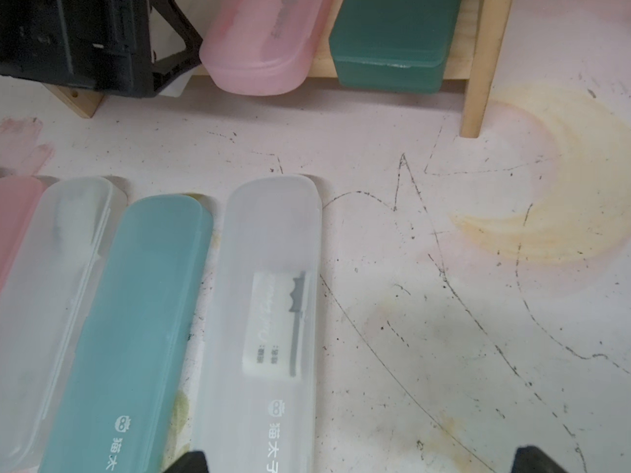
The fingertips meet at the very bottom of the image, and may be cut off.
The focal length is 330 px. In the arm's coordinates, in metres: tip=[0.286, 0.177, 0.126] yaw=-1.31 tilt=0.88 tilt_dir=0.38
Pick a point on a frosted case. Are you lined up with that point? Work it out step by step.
Frosted case: pixel (5, 413)
Where the gripper would land, going straight down: (383, 449)
Gap right in the image ≈ -0.264 m
Gap up in the image ≈ 0.017 m
Image right, in the arm's axes = (cos(yaw), sin(yaw)) = (cos(-1.31), sin(-1.31)) = (0.258, -0.966)
Image up, in the arm's axes = (-sin(yaw), cos(yaw)) = (0.966, 0.258)
Move = gap right × image right + gap up × image up = -0.264 × (0.258, -0.966) + 0.017 × (0.966, 0.258) = (-0.052, 0.259) m
Target = tip + move = (0.286, 0.177) + (-0.052, 0.259) = (0.234, 0.436) m
Distance to move = √((-0.052)² + 0.259²) = 0.264 m
Lined up (within 0.02 m)? 0.264 ≥ 0.02, so no
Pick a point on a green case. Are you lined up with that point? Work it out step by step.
Green case: pixel (392, 31)
Where the gripper would land, going straight down: (383, 449)
Gap right in the image ≈ 0.016 m
Gap up in the image ≈ 0.206 m
Image right, in the arm's axes = (cos(yaw), sin(yaw)) = (cos(-1.31), sin(-1.31)) = (0.258, -0.966)
Image up, in the arm's axes = (-sin(yaw), cos(yaw)) = (0.966, 0.258)
Move = gap right × image right + gap up × image up = 0.016 × (0.258, -0.966) + 0.206 × (0.966, 0.258) = (0.203, 0.038) m
Target = tip + move = (0.286, 0.177) + (0.203, 0.038) = (0.489, 0.215) m
Distance to move = √(0.203² + 0.038²) = 0.207 m
Lined up (within 0.02 m)? 0.207 ≥ 0.02, so no
